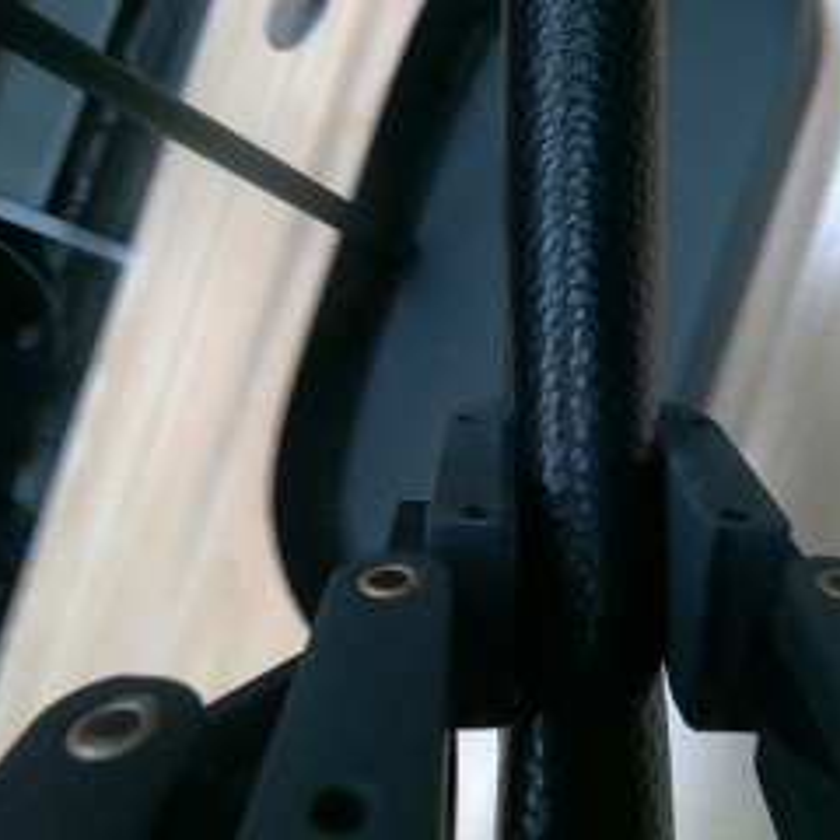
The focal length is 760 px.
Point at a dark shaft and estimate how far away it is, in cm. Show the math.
Location: (586, 747)
Edge pixels: (512, 418), (652, 418)
Span in the image = 652 - 512 = 140 px
Real span: about 1.7 cm
Distance = focal length * real span / span in the image = 760 * 1.7 / 140 = 9.2 cm
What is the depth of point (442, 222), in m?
0.31
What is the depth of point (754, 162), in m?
0.21
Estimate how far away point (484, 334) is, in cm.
28.9
